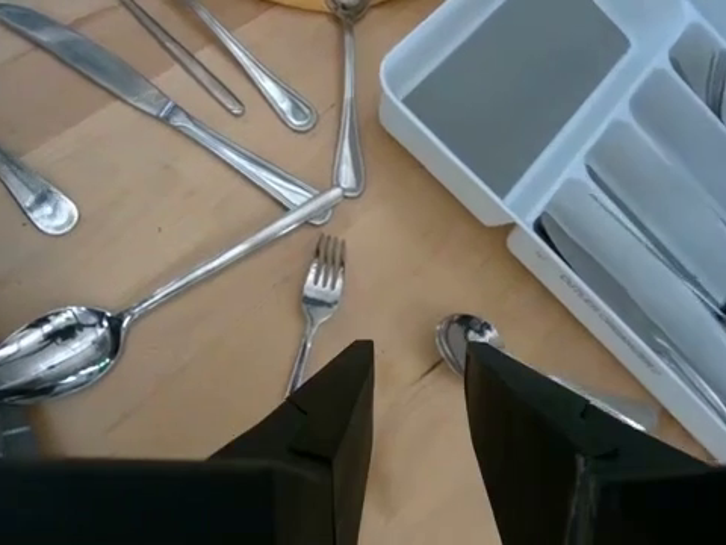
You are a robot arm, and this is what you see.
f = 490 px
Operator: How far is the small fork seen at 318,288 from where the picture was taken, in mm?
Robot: Roughly 282 mm.
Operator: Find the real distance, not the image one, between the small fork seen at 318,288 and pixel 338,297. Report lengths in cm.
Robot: My estimate is 1.3 cm.
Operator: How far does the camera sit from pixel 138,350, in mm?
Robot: 256 mm from the camera.
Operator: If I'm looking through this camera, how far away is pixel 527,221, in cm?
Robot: About 28.4 cm from the camera.
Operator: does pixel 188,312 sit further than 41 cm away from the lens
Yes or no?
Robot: no
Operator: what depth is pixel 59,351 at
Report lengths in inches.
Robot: That's 9.0 in.
